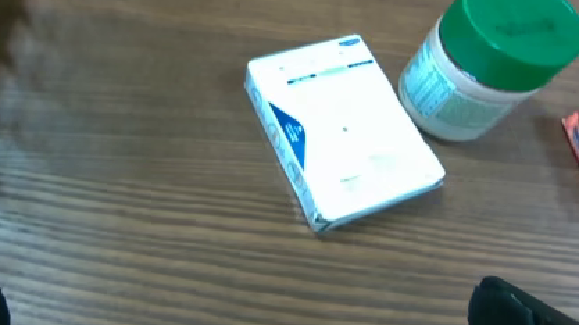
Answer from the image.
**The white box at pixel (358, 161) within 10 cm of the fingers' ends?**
No

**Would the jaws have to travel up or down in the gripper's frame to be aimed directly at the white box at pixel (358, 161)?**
The gripper should go down.

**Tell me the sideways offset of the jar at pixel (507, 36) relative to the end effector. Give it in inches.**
Roughly 5.3 in to the right.

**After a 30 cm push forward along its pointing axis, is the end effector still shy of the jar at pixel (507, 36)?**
No

